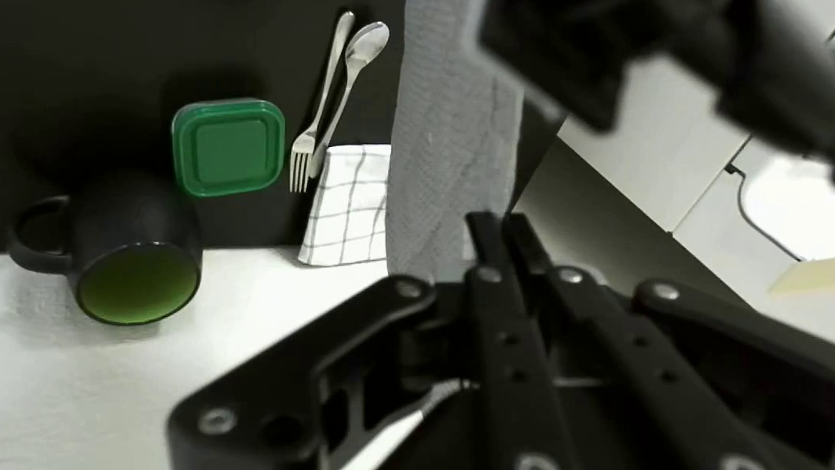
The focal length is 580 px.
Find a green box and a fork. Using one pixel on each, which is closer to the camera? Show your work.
Green box: pixel (228, 148), depth ≈ 47.7 cm
Fork: pixel (303, 146), depth ≈ 54.7 cm
Compare the depths: 47.7 < 54.7
Closer to the camera: green box
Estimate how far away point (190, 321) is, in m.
0.513
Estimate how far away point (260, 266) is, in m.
0.595
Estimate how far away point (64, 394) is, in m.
0.427
